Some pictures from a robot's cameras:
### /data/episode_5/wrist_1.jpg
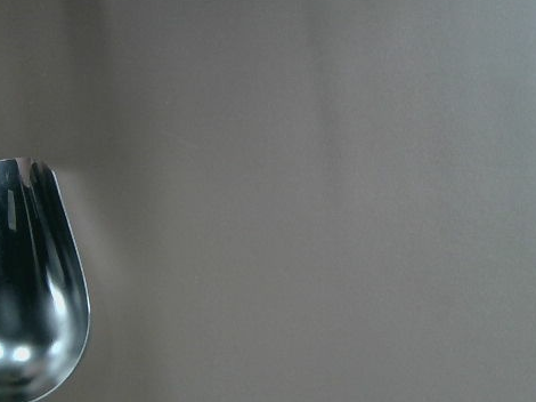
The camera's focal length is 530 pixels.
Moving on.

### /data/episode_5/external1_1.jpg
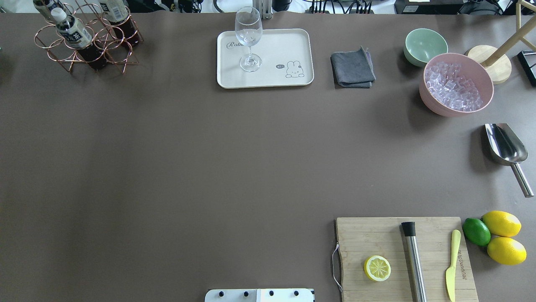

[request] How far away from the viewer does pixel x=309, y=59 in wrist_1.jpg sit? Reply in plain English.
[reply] It's roughly 33.7 cm from the lens.
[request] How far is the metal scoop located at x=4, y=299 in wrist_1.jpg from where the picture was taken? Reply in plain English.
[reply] It's roughly 30.6 cm from the lens.
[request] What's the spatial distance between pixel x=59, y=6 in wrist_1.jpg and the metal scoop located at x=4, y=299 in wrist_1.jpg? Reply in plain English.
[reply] Looks like 18.4 cm.
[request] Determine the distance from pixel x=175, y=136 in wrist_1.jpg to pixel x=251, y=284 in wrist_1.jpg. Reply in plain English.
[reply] About 10.6 cm, straight-line.
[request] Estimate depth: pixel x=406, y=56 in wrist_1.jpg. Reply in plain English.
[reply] It's 34.0 cm away.
